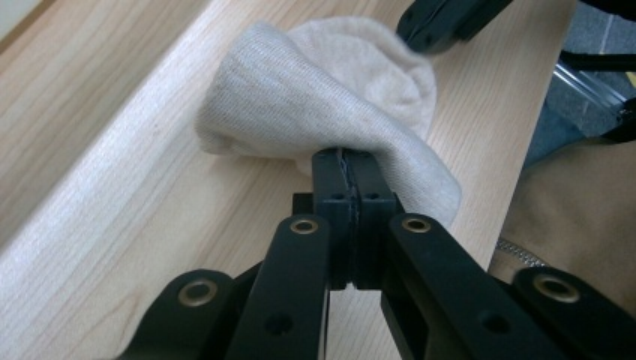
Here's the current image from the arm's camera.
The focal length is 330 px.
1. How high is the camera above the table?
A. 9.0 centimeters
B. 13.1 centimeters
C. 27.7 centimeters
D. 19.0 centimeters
B. 13.1 centimeters
